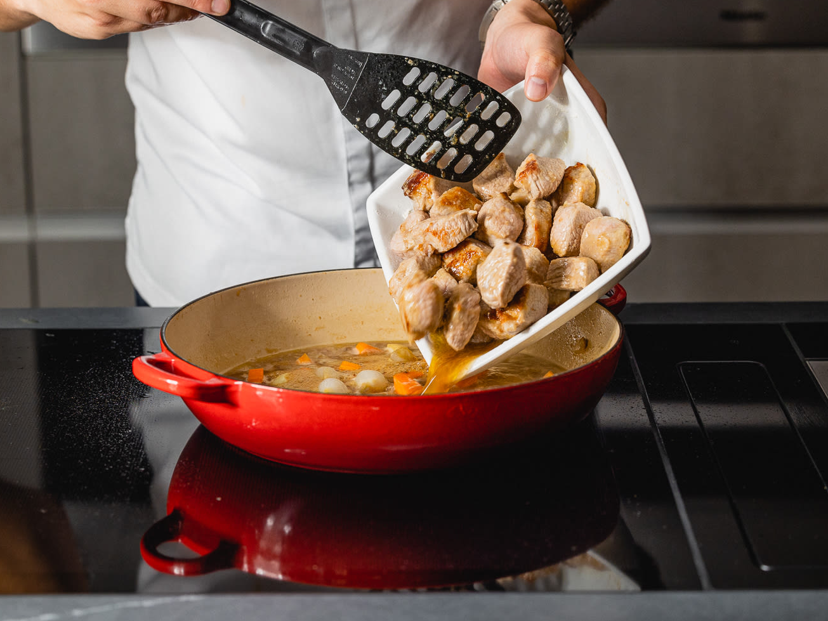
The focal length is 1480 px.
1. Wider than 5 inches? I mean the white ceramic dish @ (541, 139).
yes
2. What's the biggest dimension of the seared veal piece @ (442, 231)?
about 2.0 inches
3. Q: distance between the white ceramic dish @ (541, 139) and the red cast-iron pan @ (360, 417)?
about 11.5 inches
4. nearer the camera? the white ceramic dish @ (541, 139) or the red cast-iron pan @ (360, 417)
the red cast-iron pan
